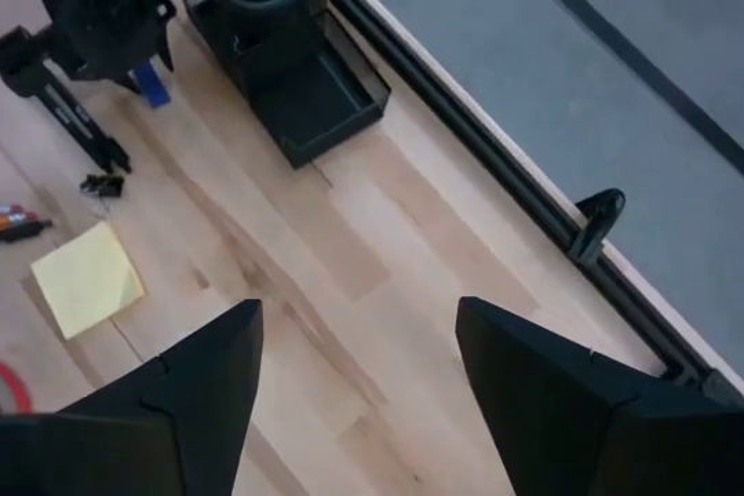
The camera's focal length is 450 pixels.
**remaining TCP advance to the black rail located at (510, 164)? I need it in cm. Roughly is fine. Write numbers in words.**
thirty-two centimetres

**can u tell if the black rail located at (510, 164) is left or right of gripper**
right

